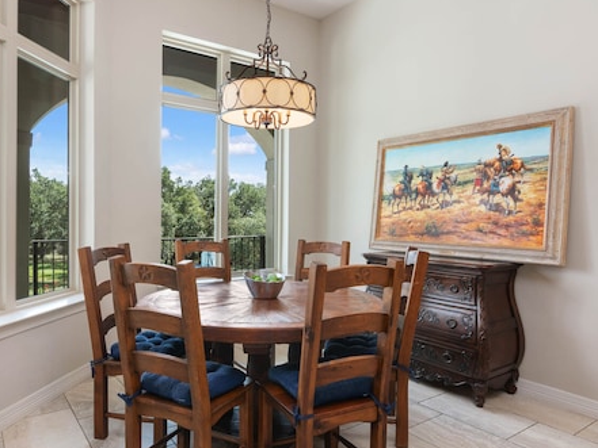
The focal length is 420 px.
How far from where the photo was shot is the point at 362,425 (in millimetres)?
2524

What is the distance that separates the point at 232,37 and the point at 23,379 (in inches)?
133

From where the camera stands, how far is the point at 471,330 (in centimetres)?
284

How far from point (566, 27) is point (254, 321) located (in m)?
2.80

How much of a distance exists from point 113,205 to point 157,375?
202 centimetres

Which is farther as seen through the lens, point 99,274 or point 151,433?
point 99,274

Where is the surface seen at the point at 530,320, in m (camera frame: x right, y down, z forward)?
(1.61, 0.67, 3.06)

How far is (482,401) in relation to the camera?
9.21ft

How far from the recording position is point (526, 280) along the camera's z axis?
307 centimetres

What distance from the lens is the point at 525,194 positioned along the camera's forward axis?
3.00 meters

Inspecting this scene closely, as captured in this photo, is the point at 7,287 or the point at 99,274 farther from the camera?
the point at 99,274

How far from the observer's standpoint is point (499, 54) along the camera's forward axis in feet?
10.6

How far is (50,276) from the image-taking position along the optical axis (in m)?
2.94

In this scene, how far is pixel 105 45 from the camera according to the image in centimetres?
325

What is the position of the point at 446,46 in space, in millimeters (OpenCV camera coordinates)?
(1197, -1456, 3542)

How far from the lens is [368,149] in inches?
164

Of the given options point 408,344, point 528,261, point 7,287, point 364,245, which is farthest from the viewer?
point 364,245

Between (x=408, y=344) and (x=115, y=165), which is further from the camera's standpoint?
(x=115, y=165)

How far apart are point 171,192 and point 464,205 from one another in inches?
98.6

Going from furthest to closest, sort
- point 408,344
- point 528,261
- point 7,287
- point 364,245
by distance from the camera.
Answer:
point 364,245, point 528,261, point 7,287, point 408,344

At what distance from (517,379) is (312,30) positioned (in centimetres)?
387

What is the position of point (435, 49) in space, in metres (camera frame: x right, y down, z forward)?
(1.13, -1.47, 3.62)

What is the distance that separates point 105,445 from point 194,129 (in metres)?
2.81
